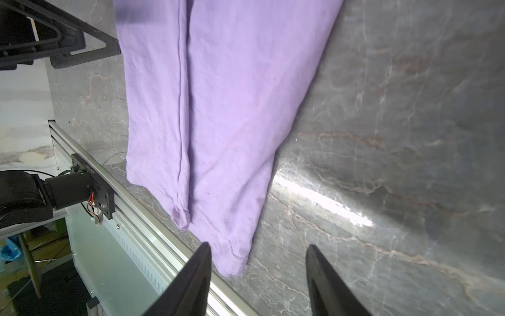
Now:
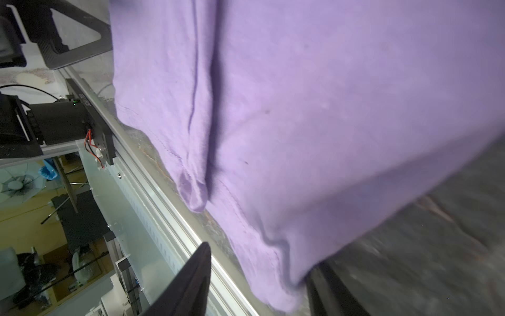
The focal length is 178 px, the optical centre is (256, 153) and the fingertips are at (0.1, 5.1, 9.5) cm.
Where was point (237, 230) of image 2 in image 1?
[208, 235]
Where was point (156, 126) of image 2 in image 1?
[157, 181]
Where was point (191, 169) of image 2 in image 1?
[179, 203]
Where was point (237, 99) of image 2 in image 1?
[201, 163]
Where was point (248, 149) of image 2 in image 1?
[208, 186]
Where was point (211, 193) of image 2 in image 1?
[192, 216]
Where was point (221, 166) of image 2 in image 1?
[196, 198]
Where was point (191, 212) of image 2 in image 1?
[179, 237]
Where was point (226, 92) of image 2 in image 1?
[196, 160]
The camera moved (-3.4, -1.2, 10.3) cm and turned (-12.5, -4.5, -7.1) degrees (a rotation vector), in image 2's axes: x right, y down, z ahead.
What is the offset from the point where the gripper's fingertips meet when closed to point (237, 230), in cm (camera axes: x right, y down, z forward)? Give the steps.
Match in image 1: (208, 235)
Lens distortion: small, but non-square pixels can throw off triangulation
Depth ≈ 11.2 cm
Right of the camera ≈ -1.2 cm
Down from the camera ≈ 4.5 cm
From the fingertips = (right, down, depth) − fingertips = (-1.2, 4.5, 11.2) − (0.1, 5.1, 9.5) = (-1.3, -0.6, 1.7) cm
If I closed now, would that point be between the fingertips? no
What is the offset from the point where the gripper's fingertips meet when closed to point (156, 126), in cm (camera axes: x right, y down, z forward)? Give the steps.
Match in image 1: (157, 181)
Lens distortion: small, but non-square pixels can throw off triangulation
Depth ≈ 13.2 cm
Right of the camera = (x − centre x) × depth / focal length = (156 − 256) × 13.2 / 178 = -7.4 cm
Down from the camera = (y − centre y) × depth / focal length = (126 − 153) × 13.2 / 178 = -2.0 cm
From the fingertips = (right, down, depth) − fingertips = (-7.4, -2.0, 13.2) − (0.1, 5.1, 9.5) = (-7.5, -7.1, 3.7) cm
If I closed now, would that point be between the fingertips? no
